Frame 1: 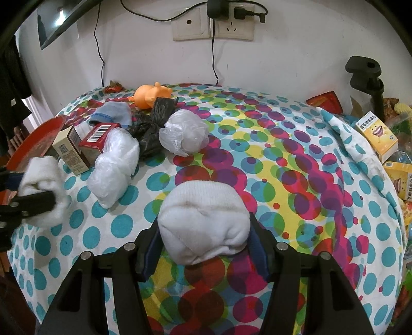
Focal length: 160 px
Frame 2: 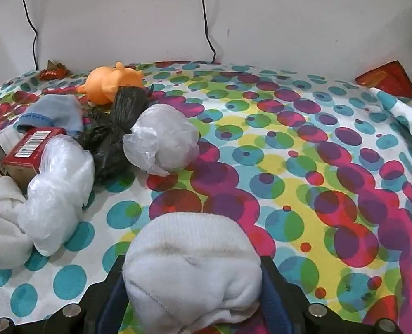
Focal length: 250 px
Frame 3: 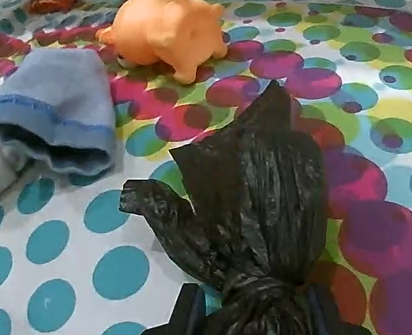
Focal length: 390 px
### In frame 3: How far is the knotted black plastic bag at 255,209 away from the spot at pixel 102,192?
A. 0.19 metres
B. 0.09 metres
B.

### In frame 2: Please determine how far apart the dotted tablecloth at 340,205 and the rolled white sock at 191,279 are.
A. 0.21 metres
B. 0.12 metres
B.

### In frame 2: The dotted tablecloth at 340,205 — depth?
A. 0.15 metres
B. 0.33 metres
A.

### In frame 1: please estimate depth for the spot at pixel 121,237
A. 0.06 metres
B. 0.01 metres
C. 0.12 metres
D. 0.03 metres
C.

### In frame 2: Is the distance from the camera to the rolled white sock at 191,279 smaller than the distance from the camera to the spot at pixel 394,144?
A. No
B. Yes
B.

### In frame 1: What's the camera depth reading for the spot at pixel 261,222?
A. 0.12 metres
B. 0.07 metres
A.

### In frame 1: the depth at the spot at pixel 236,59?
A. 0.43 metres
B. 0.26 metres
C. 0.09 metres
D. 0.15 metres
B.

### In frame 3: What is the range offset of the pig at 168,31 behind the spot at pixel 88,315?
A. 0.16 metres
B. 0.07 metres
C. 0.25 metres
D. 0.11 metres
B.

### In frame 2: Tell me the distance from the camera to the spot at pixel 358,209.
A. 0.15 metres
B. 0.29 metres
A.

